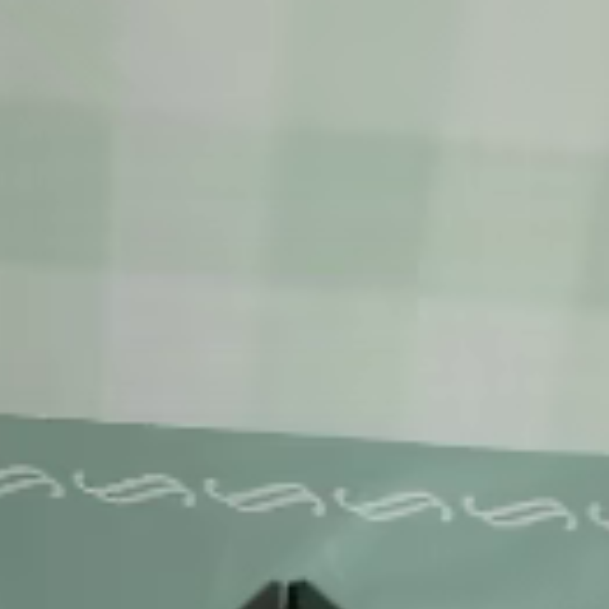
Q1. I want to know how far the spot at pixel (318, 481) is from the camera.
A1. 310 millimeters

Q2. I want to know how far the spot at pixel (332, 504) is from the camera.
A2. 312 millimeters

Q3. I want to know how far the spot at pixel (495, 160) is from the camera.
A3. 287 millimeters

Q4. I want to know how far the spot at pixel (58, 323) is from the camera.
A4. 289 millimeters

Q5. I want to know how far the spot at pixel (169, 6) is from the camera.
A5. 271 millimeters

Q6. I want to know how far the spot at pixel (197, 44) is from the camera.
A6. 274 millimeters

